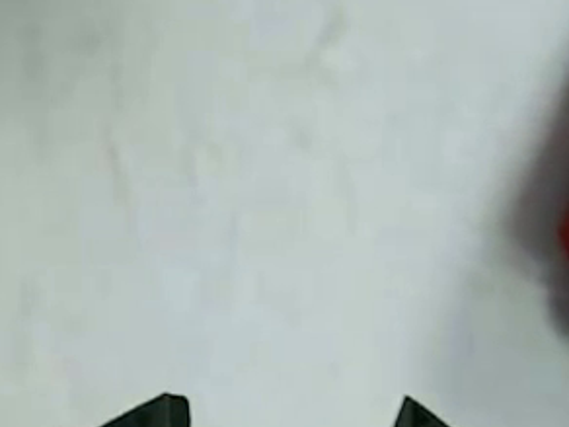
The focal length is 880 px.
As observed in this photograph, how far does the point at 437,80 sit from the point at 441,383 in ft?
0.266

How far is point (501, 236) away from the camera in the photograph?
243mm

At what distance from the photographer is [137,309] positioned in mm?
227

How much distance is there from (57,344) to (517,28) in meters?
0.147

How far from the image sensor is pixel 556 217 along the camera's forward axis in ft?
0.803

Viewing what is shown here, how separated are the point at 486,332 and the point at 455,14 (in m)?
0.085

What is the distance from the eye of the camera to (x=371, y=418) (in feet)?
0.779

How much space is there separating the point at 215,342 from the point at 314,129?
0.062 meters

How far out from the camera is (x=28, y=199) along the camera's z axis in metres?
0.222

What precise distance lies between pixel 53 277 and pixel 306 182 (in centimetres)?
7.1

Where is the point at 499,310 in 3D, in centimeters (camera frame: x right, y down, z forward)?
(5.9, 2.7, 24.3)

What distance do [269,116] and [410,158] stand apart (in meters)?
0.039

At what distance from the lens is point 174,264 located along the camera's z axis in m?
0.229

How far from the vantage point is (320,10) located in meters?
0.234

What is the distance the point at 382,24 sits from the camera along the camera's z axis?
0.236 m

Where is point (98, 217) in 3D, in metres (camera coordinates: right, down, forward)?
(-0.048, 0.001, 0.225)

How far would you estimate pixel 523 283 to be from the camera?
0.800 feet

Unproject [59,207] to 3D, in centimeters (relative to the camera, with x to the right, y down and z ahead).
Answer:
(-5.8, -0.2, 22.4)
